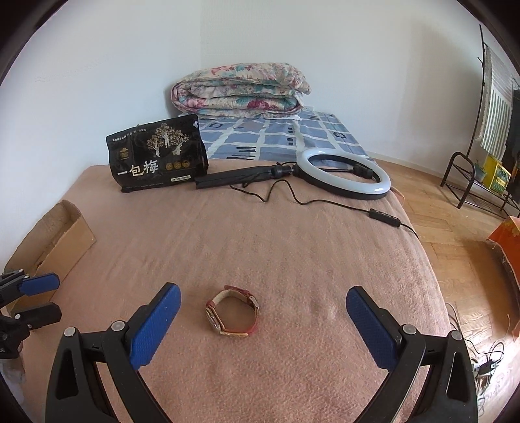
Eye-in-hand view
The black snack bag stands 141 mm high.
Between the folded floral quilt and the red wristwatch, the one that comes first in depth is the red wristwatch.
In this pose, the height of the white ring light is 32 mm.
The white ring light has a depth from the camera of 387 mm.
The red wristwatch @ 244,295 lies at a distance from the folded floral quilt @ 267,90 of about 1000 mm.
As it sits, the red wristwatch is 17 mm tall.
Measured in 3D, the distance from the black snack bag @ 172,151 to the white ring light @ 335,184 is 353 mm.
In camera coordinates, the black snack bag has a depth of 383 mm.
